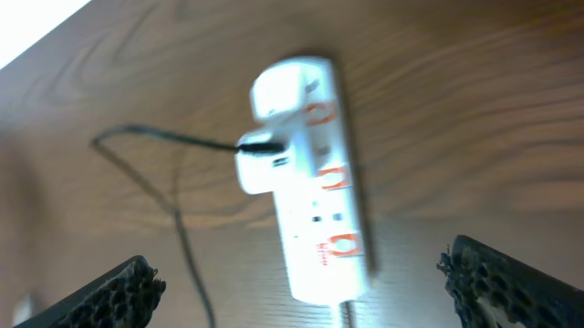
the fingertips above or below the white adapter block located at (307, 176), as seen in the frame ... Below.
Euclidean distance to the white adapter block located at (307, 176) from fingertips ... 0.13 m.
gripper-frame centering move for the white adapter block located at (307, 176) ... Right by 0.01 m; down by 0.03 m.
